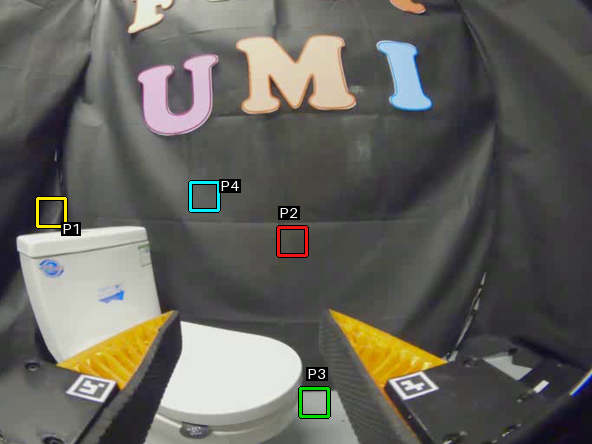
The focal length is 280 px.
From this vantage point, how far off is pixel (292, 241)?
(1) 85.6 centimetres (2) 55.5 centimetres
1
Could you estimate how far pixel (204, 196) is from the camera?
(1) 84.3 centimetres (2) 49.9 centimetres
1
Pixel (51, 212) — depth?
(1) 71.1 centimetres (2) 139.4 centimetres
1
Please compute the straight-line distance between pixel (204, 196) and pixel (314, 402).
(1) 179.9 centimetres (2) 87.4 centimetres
2
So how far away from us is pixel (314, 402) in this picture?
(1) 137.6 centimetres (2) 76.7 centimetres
2
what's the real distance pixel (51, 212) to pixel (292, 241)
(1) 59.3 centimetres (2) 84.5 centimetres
2
